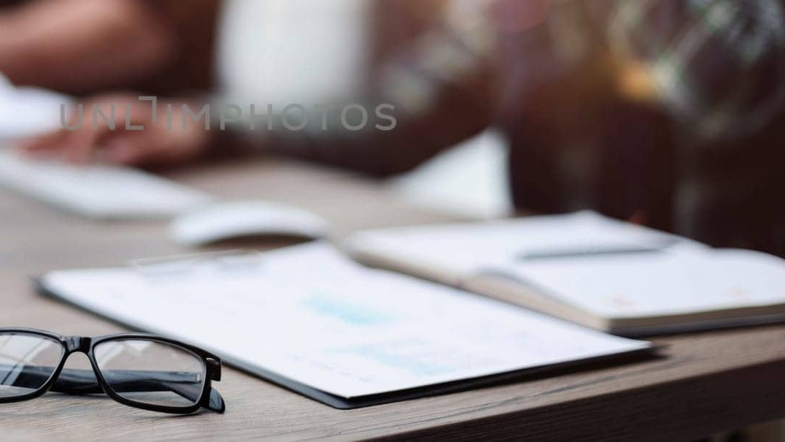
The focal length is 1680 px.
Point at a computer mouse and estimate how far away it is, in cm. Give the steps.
Location: (246, 223)
Edges: (170, 227), (328, 222)
Span in pixels = sqrt((328 - 170)^2 + (227 - 222)^2) = 158 px
Actual span ≈ 10.8 cm
Depth = focal length * actual span / span in pixels = 1680 * 10.8 / 158 = 114.8 cm
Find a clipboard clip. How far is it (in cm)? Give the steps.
Location: (199, 263)
Edges: (131, 267), (263, 258)
Span in pixels = sqrt((263 - 131)^2 + (267 - 258)^2) = 132 px
Actual span ≈ 8.0 cm
Depth = focal length * actual span / span in pixels = 1680 * 8.0 / 132 = 101.8 cm
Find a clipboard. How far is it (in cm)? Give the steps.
Location: (316, 389)
Edges: (36, 290), (648, 356)
Span in pixels = sqrt((648 - 36)^2 + (356 - 290)^2) = 616 px
Actual span ≈ 31.2 cm
Depth = focal length * actual span / span in pixels = 1680 * 31.2 / 616 = 85.1 cm
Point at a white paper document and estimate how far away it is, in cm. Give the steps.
Location: (334, 323)
Edges: (40, 280), (647, 346)
Span in pixels = sqrt((647 - 40)^2 + (346 - 280)^2) = 611 px
Actual span ≈ 32.8 cm
Depth = focal length * actual span / span in pixels = 1680 * 32.8 / 611 = 90.2 cm
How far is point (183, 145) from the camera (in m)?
1.45
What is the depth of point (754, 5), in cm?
117.7
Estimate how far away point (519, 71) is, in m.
1.49
